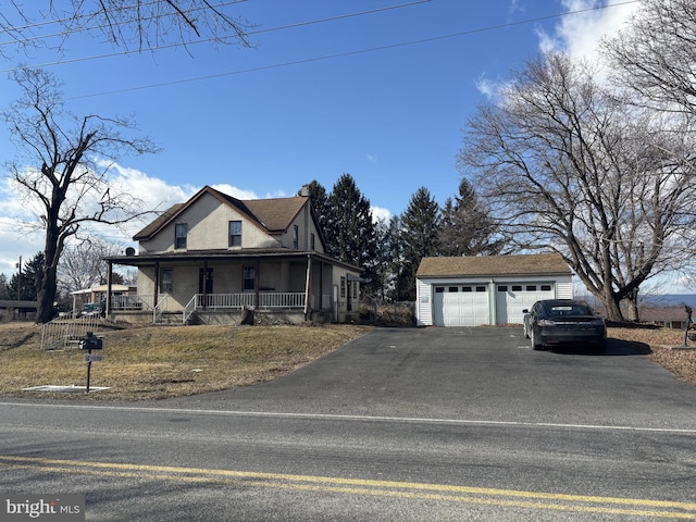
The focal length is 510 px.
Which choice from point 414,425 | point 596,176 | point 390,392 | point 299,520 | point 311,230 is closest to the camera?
point 299,520

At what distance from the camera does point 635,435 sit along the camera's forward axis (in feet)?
21.9

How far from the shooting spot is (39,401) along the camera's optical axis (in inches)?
408

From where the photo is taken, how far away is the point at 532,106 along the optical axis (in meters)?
27.1

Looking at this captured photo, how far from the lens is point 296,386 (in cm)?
1163

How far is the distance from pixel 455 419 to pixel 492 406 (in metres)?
1.39

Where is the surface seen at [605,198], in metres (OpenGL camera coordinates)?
(12.71, 3.09, -25.44)

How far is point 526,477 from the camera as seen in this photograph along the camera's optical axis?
4953mm

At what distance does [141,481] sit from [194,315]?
22280 mm

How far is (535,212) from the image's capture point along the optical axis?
28438mm

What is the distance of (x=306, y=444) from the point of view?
635 centimetres

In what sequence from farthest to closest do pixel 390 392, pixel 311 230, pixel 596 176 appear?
pixel 311 230 → pixel 596 176 → pixel 390 392

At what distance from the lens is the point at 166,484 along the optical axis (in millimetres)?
4848

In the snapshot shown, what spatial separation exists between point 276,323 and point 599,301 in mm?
18349

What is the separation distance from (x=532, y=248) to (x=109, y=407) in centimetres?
2565

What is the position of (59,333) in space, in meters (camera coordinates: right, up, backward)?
(-12.41, -3.11, -22.12)

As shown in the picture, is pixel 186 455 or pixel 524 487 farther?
pixel 186 455

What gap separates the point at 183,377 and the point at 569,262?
2337cm

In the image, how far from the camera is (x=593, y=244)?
28.4 m

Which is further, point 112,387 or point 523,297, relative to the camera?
point 523,297

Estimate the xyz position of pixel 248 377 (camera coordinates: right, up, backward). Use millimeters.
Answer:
(-2510, -2949, -12984)

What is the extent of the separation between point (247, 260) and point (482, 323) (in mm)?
13217

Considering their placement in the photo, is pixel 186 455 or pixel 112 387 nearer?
pixel 186 455
